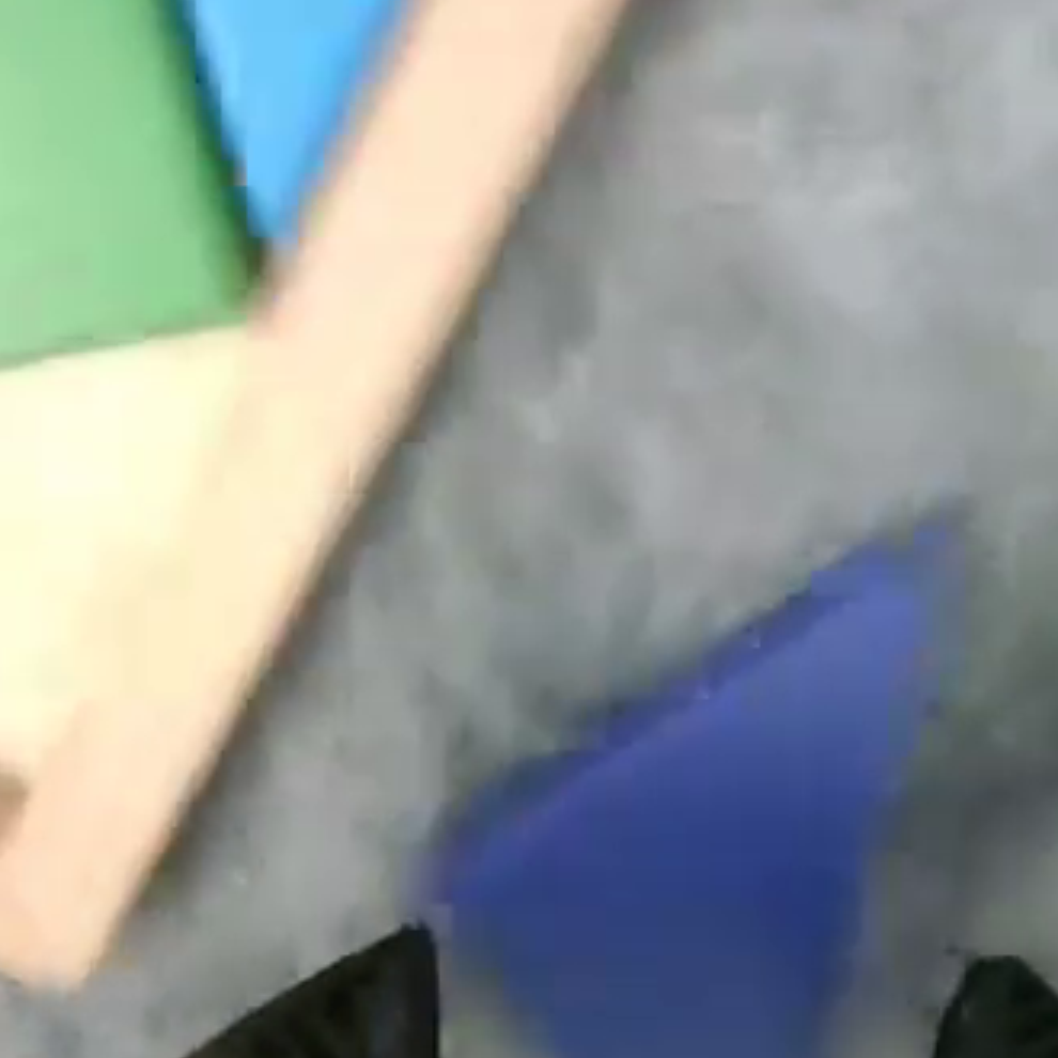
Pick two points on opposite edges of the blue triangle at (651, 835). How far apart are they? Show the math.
Physical size ~ 3.0 cm
Opposite edges: (495, 792), (860, 893)
Apparent size = sqrt((860 - 495)**2 + (893 - 792)**2) = 379 px
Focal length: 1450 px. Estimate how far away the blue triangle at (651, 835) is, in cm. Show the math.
Distance from the camera = focal length * physical size / apparent size = 1450 * 3.0 / 379 = 11.5 cm
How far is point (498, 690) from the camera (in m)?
0.12
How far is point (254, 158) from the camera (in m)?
0.09
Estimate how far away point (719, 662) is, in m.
0.11
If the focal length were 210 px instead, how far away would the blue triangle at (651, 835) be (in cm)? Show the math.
Distance from the camera = focal length * physical size / apparent size = 210 * 3.0 / 379 = 1.7 cm
